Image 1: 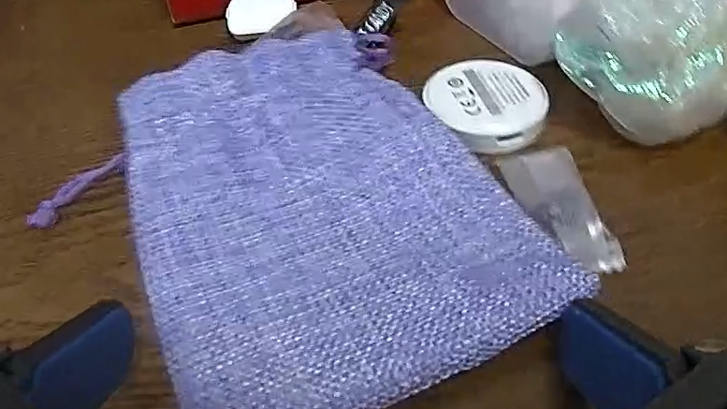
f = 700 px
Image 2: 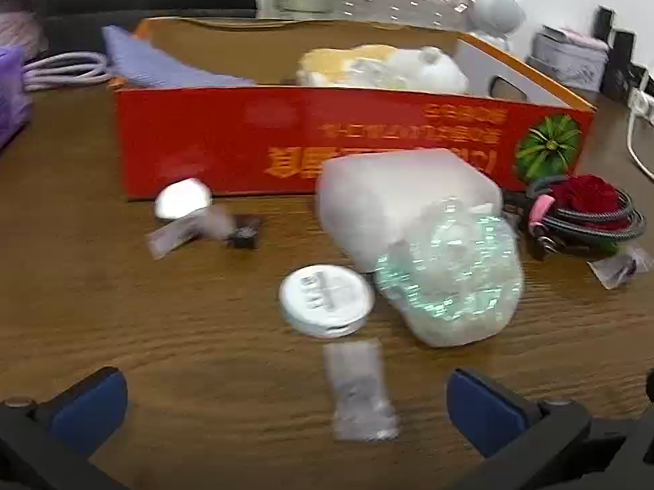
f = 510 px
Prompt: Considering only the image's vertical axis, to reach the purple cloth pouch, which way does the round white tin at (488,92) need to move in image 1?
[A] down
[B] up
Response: [A]

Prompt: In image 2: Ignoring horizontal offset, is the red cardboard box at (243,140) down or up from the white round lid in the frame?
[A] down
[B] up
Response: [B]

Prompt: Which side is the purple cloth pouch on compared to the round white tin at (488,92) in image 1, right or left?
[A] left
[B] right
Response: [A]

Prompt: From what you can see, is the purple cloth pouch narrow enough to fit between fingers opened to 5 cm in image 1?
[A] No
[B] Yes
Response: [A]

